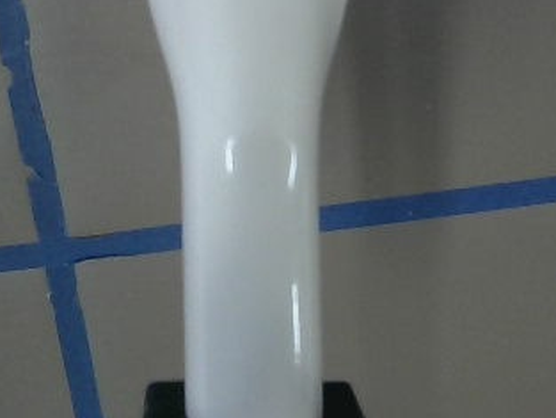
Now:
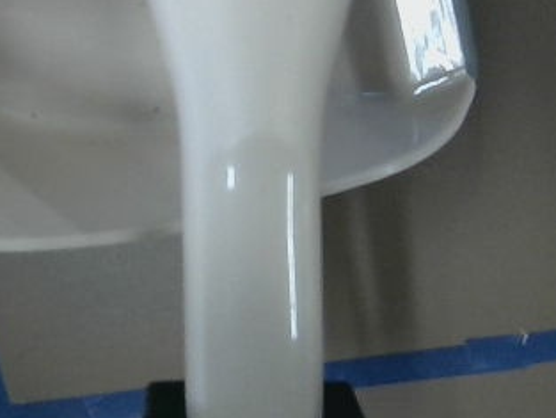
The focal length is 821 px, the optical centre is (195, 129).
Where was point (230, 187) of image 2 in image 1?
moved
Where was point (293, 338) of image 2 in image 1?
moved
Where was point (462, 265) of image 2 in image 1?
out of view
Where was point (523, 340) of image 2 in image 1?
out of view
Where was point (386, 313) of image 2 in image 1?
out of view
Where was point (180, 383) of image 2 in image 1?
on the gripper
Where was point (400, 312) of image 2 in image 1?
out of view
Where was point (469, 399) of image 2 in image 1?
out of view
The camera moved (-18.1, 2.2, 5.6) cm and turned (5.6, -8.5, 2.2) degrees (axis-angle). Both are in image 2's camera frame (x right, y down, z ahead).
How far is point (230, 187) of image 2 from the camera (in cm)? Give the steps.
Same point in image 1: it moved, so can't triangulate
Estimated depth: about 13.1 cm
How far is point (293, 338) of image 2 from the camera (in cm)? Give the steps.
Same point in image 1: it moved, so can't triangulate
Estimated depth: about 13.2 cm
